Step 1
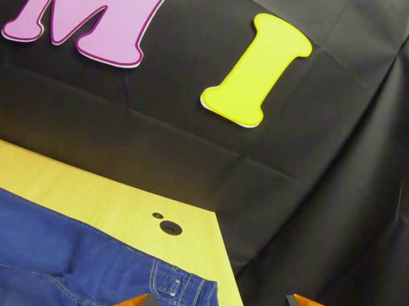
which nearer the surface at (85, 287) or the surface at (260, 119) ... the surface at (85, 287)
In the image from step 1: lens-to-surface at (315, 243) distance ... 63.6 centimetres
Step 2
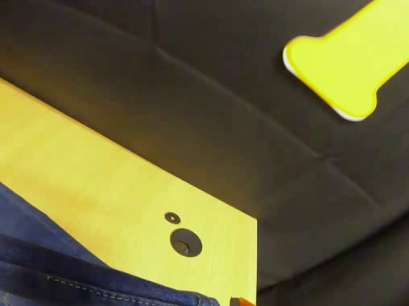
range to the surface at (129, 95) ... 36.5 centimetres
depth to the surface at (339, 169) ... 37.7 centimetres
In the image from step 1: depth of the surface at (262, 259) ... 74.6 centimetres
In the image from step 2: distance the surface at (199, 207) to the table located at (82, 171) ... 20.9 centimetres
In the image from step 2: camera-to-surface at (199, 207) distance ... 43.6 centimetres
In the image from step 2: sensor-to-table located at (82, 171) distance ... 36.2 centimetres
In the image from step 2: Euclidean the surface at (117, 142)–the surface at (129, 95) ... 10.9 centimetres
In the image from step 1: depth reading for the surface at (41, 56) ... 45.6 centimetres
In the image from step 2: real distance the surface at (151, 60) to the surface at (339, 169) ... 34.1 centimetres
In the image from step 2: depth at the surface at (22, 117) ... 36.4 centimetres
